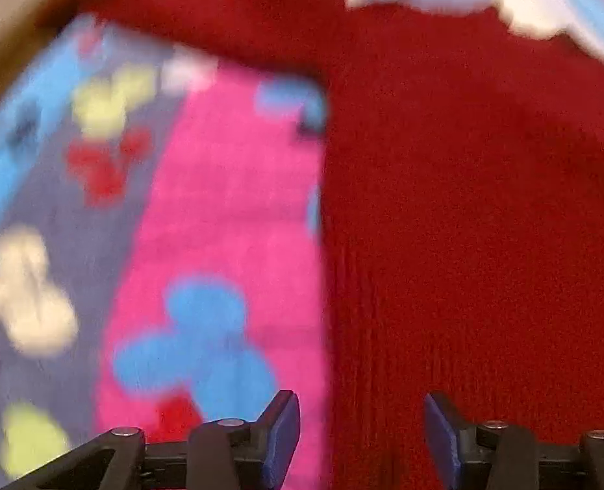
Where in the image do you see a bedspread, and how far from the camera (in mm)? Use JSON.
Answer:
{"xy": [171, 253], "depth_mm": 249}

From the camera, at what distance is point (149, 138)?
0.30 m

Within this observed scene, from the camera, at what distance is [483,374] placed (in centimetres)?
21.8

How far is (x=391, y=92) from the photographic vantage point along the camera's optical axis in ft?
1.10

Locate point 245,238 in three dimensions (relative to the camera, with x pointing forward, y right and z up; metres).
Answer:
(0.260, -0.030, 0.004)

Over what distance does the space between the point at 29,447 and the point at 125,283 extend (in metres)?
0.10

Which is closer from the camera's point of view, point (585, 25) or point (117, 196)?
point (117, 196)

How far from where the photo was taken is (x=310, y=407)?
0.20m

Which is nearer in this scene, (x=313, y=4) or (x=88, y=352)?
(x=88, y=352)

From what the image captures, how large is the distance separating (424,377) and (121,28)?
1.243ft

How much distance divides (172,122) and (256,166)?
70 millimetres

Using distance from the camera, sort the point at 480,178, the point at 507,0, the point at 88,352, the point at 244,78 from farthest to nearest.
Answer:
the point at 507,0 → the point at 244,78 → the point at 480,178 → the point at 88,352

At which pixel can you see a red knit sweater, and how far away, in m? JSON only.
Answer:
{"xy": [541, 241], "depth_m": 0.277}

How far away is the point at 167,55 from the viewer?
1.178ft

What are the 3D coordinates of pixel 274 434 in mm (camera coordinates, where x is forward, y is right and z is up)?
(100, -7, -41)

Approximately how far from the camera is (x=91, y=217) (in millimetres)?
256

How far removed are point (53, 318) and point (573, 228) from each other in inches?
12.50

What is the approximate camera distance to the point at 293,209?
0.28 m

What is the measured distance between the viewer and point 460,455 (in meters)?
0.09
